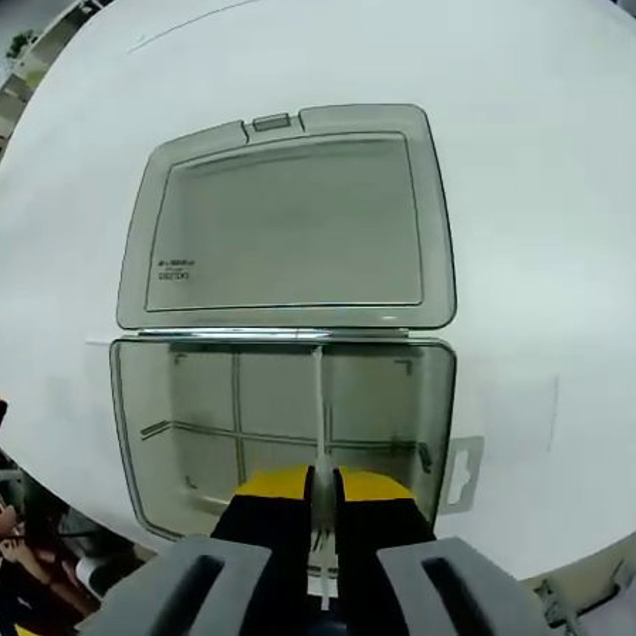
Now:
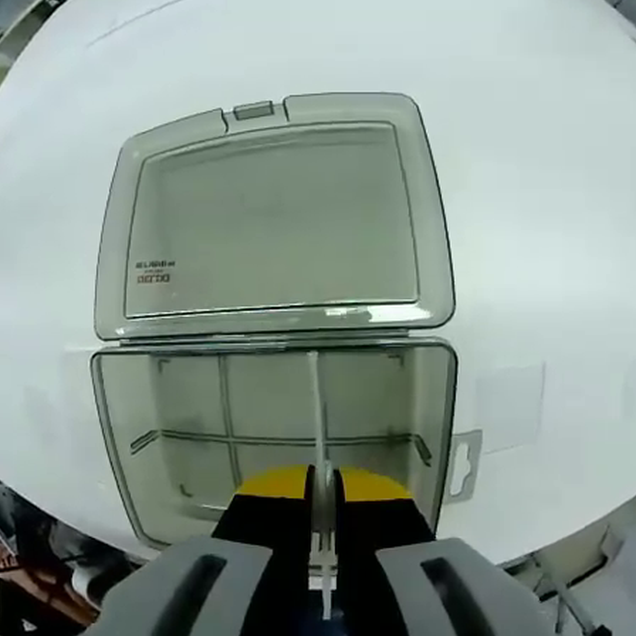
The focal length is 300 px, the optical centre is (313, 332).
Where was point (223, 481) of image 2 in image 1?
[228, 476]
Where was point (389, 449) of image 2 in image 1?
[393, 456]
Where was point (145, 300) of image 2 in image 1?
[165, 295]
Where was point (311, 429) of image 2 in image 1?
[314, 428]
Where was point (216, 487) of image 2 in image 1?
[221, 481]
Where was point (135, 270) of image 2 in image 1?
[157, 267]
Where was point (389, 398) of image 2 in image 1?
[394, 402]
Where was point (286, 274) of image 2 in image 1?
[296, 276]
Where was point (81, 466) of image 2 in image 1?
[93, 453]
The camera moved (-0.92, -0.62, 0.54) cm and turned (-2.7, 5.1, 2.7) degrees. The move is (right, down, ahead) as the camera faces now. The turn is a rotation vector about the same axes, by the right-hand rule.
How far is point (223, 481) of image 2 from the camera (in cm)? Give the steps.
Match in image 1: (228, 476)
Lens distortion: too large to triangulate
Depth by eye ~ 16.2 cm
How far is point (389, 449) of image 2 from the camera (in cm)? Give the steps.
Match in image 1: (393, 456)
Lens distortion: too large to triangulate
Depth by eye ~ 15.3 cm
